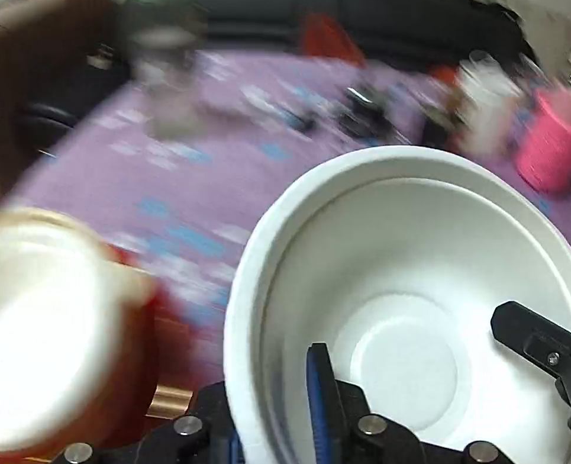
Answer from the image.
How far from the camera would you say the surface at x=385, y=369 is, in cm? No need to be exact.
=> 15 cm
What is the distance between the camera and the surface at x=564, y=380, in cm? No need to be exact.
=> 10 cm
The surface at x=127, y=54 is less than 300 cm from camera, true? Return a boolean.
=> True
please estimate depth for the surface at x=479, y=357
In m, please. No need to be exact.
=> 0.15 m
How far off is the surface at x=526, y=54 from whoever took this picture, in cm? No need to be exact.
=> 120 cm
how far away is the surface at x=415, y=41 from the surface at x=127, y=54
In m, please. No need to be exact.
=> 1.21 m
